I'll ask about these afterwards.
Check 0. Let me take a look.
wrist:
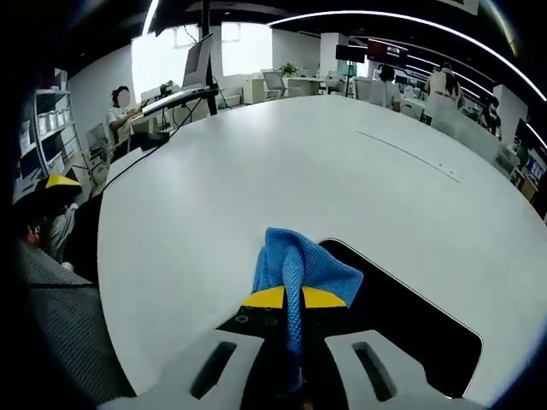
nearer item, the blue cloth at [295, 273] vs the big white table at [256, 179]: the blue cloth
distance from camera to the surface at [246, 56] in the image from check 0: 143.9 in
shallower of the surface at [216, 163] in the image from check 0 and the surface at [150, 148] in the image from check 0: the surface at [216, 163] in the image from check 0
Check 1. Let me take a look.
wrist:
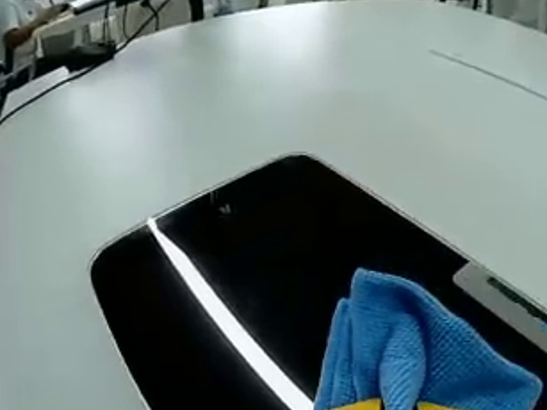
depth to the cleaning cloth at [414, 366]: 4.1 in
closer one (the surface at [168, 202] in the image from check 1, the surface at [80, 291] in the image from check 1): the surface at [80, 291] in the image from check 1
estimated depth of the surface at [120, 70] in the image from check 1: 19.5 in
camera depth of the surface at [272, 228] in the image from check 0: 5.7 in
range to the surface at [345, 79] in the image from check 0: 122.5 in
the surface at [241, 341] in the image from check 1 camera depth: 5.7 in
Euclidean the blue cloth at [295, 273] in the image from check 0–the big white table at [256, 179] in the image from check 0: 6.2 in
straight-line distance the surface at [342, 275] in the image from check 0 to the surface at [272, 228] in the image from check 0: 2.6 in
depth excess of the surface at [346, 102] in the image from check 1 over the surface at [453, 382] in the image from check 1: 9.0 in
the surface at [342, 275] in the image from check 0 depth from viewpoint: 4.5 in
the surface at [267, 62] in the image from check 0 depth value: 160.9 in
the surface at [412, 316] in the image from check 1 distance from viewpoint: 4.7 in
